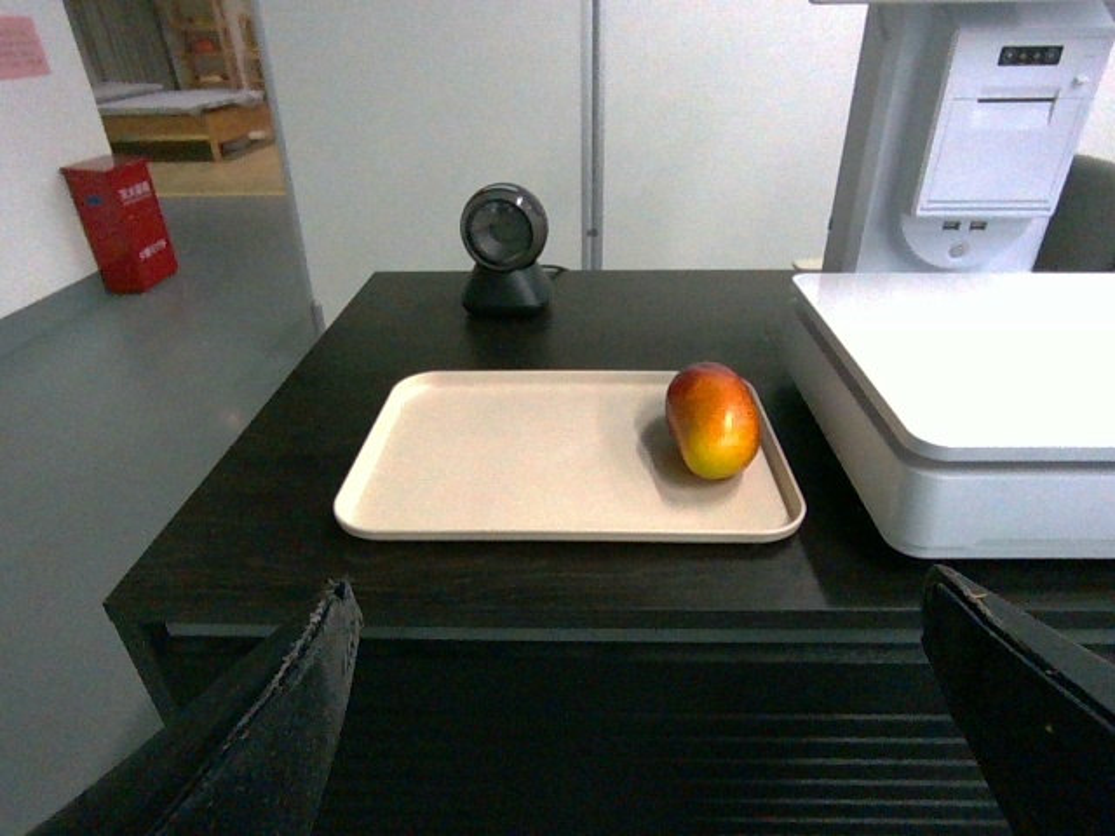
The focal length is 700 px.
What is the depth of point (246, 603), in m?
0.396
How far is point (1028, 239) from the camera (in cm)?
65.6
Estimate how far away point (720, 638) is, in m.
0.392
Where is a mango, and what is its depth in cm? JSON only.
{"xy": [711, 422], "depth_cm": 46.3}
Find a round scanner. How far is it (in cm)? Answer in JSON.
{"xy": [506, 248], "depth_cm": 73.3}
